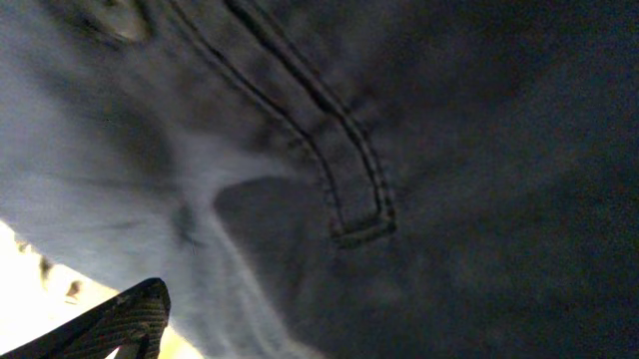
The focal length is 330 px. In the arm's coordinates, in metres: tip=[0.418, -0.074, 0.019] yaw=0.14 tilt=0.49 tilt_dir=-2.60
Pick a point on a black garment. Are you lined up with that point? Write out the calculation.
Black garment: pixel (349, 161)
Where the gripper would land: (361, 220)
Error right in the picture ≈ -0.008 m
Error up in the picture ≈ 0.023 m
Picture right, in the arm's axes = (cos(yaw), sin(yaw)) = (cos(0.14), sin(0.14)) = (0.990, 0.140)
Picture up, in the arm's axes = (-sin(yaw), cos(yaw)) = (-0.140, 0.990)
Move = error right × picture right + error up × picture up = -0.008 × (0.990, 0.140) + 0.023 × (-0.140, 0.990) = (-0.011, 0.022) m
New position = tip + move = (0.418, -0.074) + (-0.011, 0.022) = (0.407, -0.052) m
Length of the move = √((-0.011)² + 0.022²) = 0.025 m
Lined up (within 0.02 m)? 0.025 ≥ 0.02, so no
